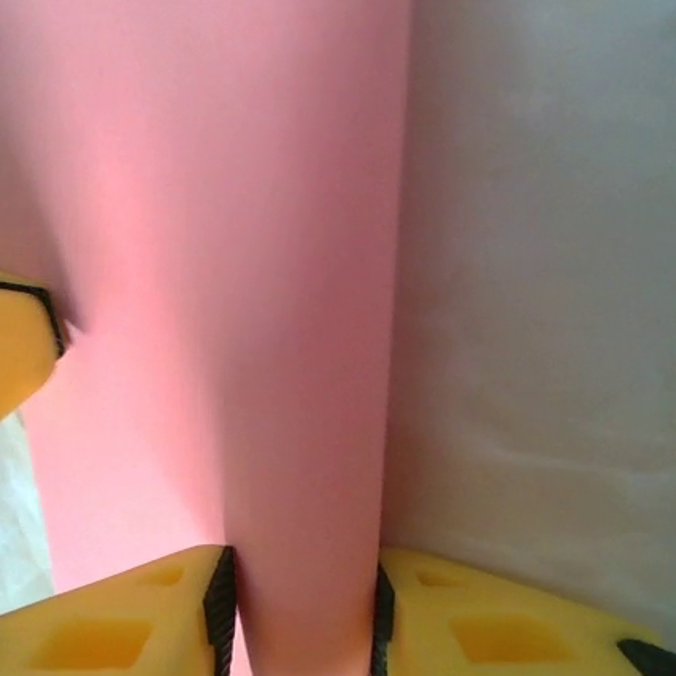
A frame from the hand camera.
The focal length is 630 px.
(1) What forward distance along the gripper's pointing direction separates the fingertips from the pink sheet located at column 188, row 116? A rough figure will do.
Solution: roughly 17 mm
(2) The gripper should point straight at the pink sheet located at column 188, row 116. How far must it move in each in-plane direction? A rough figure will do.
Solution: 15 mm left; 63 mm up
